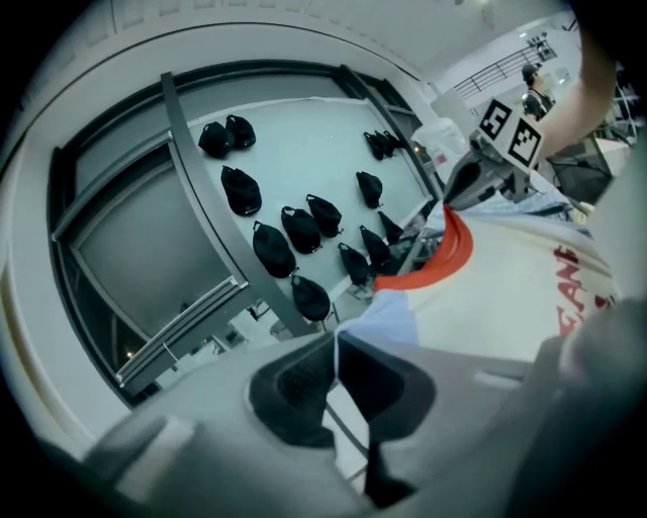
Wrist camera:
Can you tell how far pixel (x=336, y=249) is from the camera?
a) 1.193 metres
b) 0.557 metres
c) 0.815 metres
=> c
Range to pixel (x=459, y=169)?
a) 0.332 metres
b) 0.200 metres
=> b
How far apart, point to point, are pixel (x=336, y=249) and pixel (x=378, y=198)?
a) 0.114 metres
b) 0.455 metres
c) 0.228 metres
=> b
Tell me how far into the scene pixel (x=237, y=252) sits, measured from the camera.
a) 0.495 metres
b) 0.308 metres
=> a
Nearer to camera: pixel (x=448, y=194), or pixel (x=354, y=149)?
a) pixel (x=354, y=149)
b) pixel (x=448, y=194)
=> b
